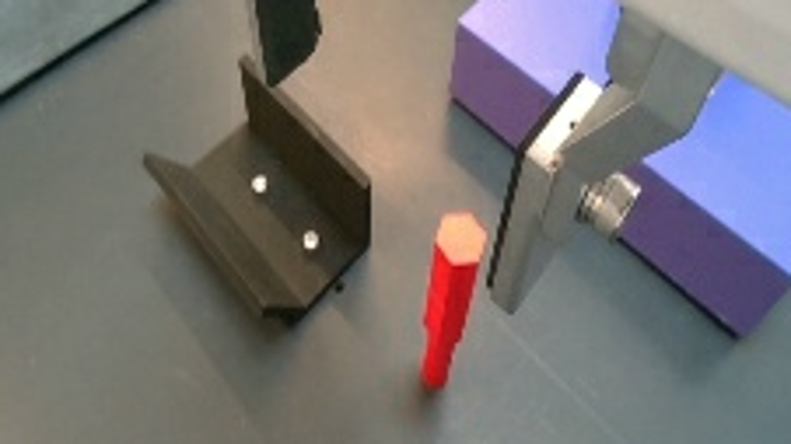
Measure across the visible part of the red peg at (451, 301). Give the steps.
True size ≈ 2.0 cm
Endpoints: (426, 296), (467, 304)
Apparent size = √((467 - 426)² + (304 - 296)²) = 42 px
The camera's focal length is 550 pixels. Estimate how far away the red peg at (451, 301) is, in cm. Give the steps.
Depth = focal length · true size / apparent size = 550 · 2.0 / 42 = 26.2 cm
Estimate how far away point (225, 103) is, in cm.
41.7
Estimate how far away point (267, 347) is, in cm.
32.7
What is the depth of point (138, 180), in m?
0.383
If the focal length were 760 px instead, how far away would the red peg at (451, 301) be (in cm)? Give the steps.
Depth = focal length · true size / apparent size = 760 · 2.0 / 42 = 36.2 cm
